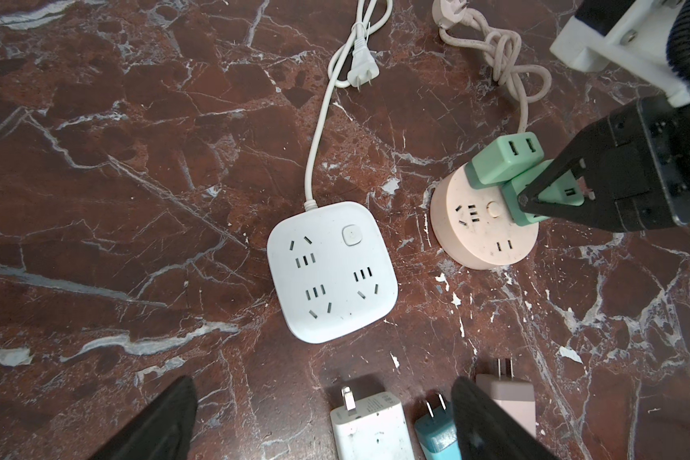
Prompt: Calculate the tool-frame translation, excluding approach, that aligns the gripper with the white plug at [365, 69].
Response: 1.7 inches right, then 4.3 inches up

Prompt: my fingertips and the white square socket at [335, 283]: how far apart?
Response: About 5.0 inches

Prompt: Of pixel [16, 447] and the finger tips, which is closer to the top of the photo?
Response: The finger tips

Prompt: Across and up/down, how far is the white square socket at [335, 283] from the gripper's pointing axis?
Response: 0.3 inches right, then 1.6 inches down

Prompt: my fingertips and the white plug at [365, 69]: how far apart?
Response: About 11.1 inches

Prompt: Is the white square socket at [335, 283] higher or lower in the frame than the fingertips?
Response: Higher

